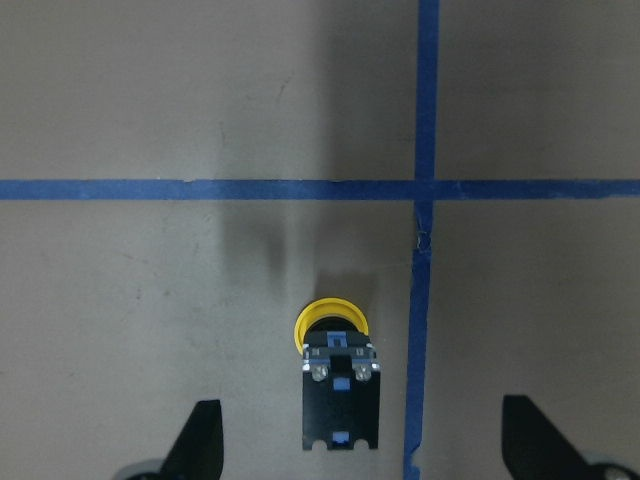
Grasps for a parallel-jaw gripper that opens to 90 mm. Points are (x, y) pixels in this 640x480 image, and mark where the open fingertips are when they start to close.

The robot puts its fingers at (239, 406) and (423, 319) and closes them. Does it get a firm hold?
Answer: Yes

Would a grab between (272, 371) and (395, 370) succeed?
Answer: Yes

